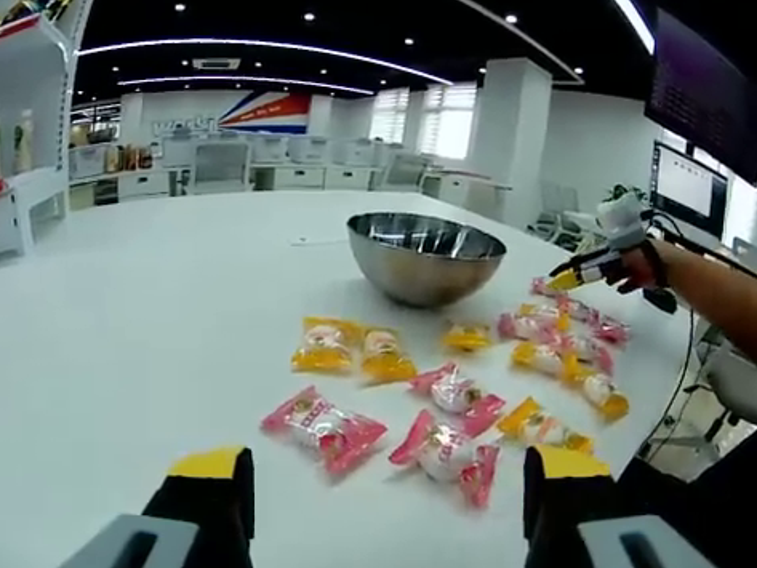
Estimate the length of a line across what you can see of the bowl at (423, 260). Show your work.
True span ≈ 16.1 cm
Edges: (356, 260), (501, 260)
Span in pixels = 501 - 356 = 145 px
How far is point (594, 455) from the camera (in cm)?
21.2
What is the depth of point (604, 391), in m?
0.26
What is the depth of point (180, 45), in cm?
362.7
